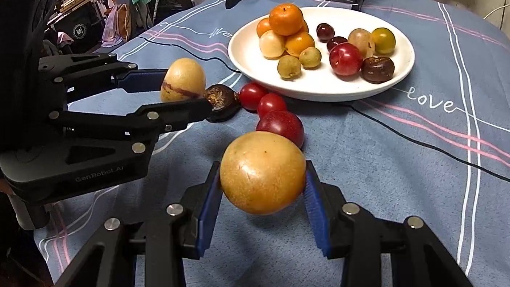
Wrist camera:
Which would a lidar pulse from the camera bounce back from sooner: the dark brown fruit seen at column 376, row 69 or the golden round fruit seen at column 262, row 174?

the golden round fruit

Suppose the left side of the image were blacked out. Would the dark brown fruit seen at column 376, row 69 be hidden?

no

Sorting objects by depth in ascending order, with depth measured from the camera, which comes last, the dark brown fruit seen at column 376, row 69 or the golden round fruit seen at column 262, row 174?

the dark brown fruit

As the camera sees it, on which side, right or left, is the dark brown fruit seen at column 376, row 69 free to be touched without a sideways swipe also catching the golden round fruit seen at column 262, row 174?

right

